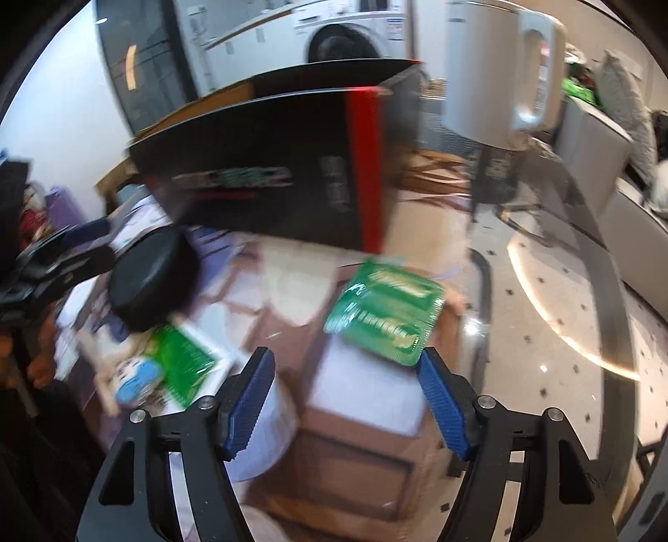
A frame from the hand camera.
Q: In this picture, how far from the camera is the green blister pack at <385, 313>? Roughly is fine.
A: Around 128 millimetres.
Q: Roughly how much farther back than pixel <153, 297> is pixel <522, 201>? Roughly is fine.
A: Around 721 millimetres.
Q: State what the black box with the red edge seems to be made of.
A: Cardboard
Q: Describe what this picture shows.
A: A gripper with blue pads reaches toward a small green packet on a cluttered table with a printed covering, with a black and red box, a white jug-like container and a washing machine behind it.
Q: With pixel <411, 112> as zero, what's the depth of pixel <544, 342>? Roughly is fine.
A: Around 376 millimetres.
Q: Checking: how far is pixel <135, 256> from my camera right now? Roughly is fine.
A: Around 159 millimetres.
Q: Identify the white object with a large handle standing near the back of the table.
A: It looks like a white pitcher or electric kettle.
